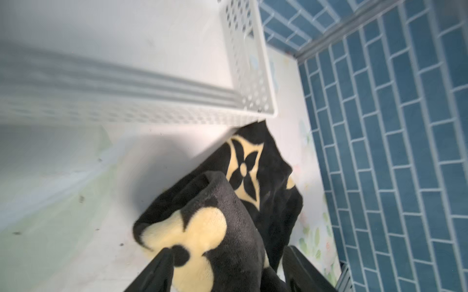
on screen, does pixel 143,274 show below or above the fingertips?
In the shot, pixel 143,274 is below the fingertips.

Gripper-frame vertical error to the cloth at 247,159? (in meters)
In the gripper frame, the vertical correction needed to align with the cloth at 247,159 is 0.061 meters down.

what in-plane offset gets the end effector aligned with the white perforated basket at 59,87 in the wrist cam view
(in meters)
That's 0.176 meters to the left and 0.067 meters up.

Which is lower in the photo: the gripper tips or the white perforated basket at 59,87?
The gripper tips are lower in the photo.

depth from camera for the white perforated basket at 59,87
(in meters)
That's 0.168 meters.

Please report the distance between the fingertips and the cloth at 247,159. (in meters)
That's about 0.209 meters.

